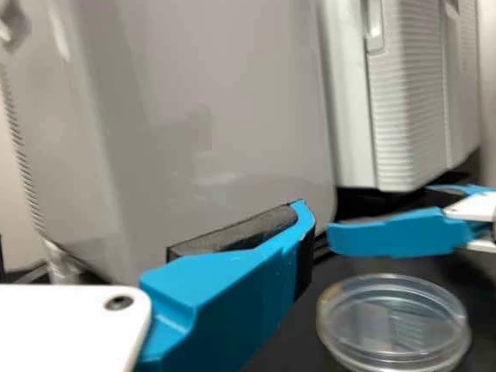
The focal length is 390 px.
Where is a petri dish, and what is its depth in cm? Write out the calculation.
Location: (381, 322)
Edges: (317, 323), (467, 323)
Size in pixels = 467 - 317 = 150 px
True size ≈ 10.0 cm
Depth = focal length * true size / size in pixels = 390 * 10.0 / 150 = 26.0 cm
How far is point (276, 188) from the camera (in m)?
0.410
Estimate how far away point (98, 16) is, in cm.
26.9
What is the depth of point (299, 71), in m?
0.429
